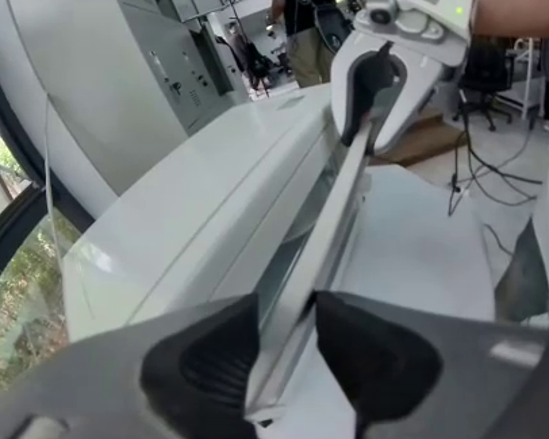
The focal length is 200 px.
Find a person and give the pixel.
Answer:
(298,0)

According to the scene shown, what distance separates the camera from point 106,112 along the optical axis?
1.644ft

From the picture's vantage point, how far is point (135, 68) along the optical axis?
42.6cm

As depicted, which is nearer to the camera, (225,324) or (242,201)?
(225,324)

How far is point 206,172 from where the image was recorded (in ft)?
0.606

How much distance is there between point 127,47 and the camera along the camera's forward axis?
0.383 meters

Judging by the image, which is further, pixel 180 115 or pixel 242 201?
pixel 180 115

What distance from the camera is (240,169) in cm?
16.1

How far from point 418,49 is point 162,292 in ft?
0.817

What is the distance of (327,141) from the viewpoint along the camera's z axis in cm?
20.3

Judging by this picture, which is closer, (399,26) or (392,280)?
(399,26)

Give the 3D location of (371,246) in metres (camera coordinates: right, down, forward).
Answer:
(0.181, 0.054, 0.365)

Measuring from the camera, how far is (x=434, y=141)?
136.3 cm

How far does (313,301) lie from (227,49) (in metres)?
1.905

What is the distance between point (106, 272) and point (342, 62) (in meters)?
0.274

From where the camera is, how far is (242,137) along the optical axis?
0.708ft

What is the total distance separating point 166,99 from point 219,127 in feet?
1.252

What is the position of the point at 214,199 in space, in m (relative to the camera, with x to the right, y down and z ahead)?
(-0.043, -0.014, 0.144)
